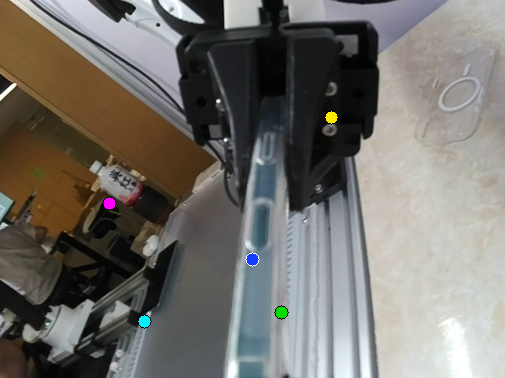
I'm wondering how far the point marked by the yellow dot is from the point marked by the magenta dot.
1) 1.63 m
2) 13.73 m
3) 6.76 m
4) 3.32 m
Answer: 4
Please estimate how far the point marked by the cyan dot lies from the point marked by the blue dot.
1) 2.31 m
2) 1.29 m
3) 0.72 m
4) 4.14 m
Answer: 3
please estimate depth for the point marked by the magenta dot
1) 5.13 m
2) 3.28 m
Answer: 2
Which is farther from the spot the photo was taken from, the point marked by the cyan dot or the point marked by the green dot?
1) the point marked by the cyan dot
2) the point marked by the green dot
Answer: 1
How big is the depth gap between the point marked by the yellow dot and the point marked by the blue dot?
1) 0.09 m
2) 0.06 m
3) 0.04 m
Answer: 1
